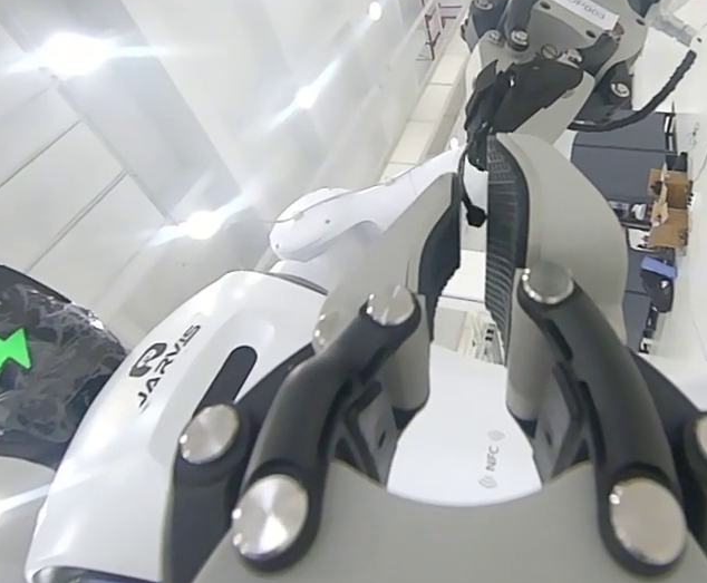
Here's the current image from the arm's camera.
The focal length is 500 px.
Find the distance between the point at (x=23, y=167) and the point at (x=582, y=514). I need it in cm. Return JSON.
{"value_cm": 410.6}
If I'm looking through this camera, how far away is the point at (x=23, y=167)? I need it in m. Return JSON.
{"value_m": 3.535}
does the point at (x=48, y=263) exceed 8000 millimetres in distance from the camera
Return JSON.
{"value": false}
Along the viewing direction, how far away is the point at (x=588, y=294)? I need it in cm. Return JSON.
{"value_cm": 9.7}
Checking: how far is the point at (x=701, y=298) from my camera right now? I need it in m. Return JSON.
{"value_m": 3.063}
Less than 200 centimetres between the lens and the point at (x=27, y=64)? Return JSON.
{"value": false}
